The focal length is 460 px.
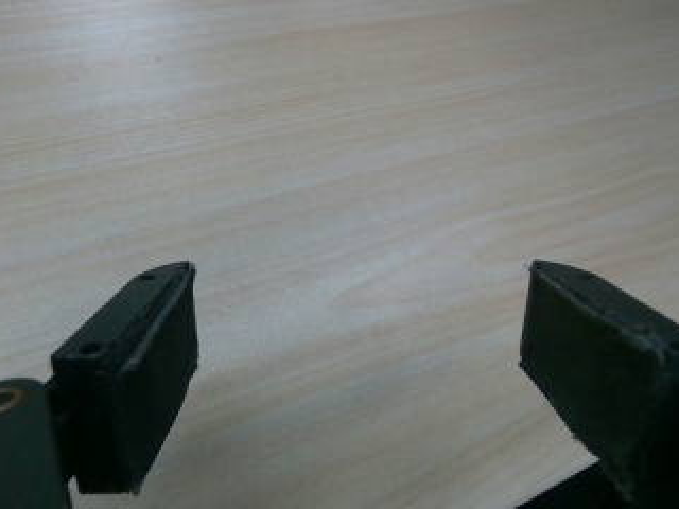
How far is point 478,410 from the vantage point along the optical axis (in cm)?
12.8

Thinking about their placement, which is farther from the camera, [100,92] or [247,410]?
[100,92]

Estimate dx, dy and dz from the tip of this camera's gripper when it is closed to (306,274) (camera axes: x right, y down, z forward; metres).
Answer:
(-0.016, -0.001, 0.025)

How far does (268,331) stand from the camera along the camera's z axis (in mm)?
128

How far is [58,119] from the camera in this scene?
15.1 cm

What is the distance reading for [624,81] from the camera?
23.0cm

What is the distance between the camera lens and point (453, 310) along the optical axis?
143 mm

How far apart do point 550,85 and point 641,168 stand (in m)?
0.055

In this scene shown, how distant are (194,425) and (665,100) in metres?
0.255

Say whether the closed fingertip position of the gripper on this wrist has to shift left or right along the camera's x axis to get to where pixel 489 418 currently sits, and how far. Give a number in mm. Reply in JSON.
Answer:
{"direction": "right", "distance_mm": 35}

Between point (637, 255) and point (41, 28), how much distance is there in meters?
0.240

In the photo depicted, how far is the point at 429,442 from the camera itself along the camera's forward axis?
121mm

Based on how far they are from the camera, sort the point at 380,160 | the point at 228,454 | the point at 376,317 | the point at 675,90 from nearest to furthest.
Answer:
the point at 228,454 → the point at 376,317 → the point at 380,160 → the point at 675,90

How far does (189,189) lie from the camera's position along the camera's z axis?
0.147 m

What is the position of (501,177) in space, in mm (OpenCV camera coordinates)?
(62, -30, 178)

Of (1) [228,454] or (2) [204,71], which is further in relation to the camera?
(2) [204,71]

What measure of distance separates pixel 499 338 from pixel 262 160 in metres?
0.097

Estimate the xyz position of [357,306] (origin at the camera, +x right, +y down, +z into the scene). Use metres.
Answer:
(0.005, 0.015, 0.137)

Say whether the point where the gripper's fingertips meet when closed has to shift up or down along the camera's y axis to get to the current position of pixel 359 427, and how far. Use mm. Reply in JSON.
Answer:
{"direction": "down", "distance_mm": 37}

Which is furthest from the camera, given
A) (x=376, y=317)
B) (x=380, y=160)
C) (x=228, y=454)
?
(x=380, y=160)

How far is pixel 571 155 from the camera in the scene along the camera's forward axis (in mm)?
192

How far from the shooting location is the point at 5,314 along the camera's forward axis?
11.6 centimetres

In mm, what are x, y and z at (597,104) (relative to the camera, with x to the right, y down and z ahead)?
(119, -69, 215)

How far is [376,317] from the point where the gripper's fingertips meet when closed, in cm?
2.6

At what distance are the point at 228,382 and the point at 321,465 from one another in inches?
1.23

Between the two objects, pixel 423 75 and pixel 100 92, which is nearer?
pixel 100 92

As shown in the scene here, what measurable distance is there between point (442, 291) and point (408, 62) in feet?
0.369
